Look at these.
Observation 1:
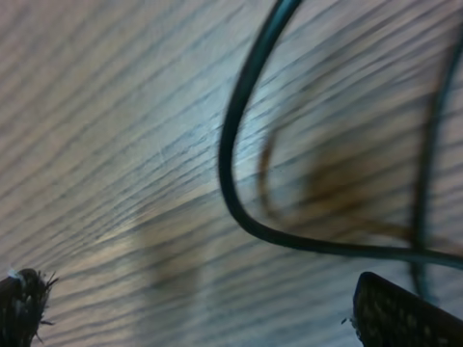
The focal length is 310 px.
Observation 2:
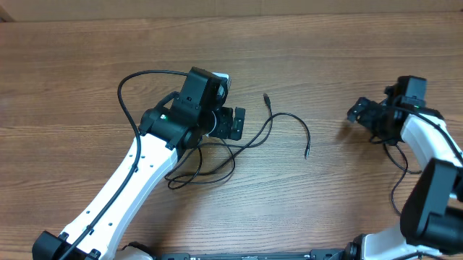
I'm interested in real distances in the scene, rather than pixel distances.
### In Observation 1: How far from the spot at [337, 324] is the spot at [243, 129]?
about 0.090 m

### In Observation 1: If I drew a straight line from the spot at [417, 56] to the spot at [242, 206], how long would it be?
about 0.086 m

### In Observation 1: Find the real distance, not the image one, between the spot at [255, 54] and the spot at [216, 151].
about 0.043 m

